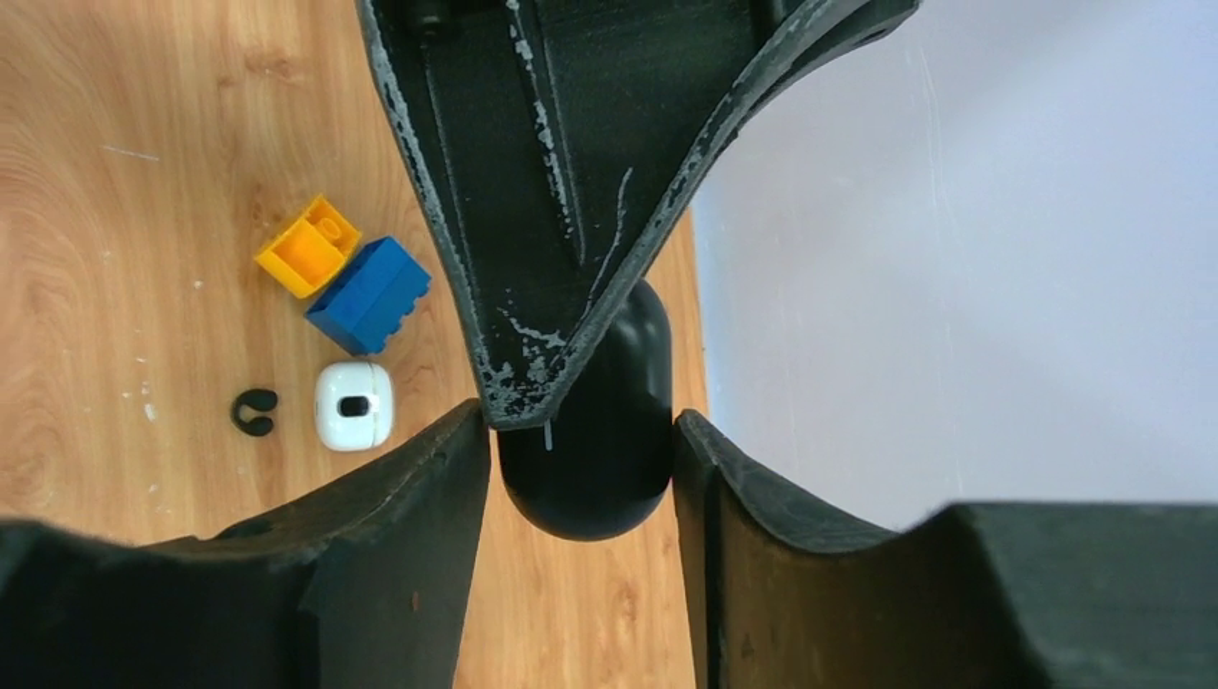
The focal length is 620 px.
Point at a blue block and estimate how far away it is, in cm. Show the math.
Location: (361, 307)
Edges: (335, 341), (409, 254)
Size in the image = √((409 − 335)² + (341 − 254)²) = 114 px
Real size ≈ 6.9 cm
Depth = focal length × real size ÷ size in the image = 620 × 6.9 ÷ 114 = 37.5 cm
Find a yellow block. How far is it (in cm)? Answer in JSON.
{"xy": [302, 257], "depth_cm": 32.7}
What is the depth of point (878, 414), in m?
0.563
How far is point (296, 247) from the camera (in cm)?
32.5
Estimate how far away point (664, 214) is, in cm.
10.4
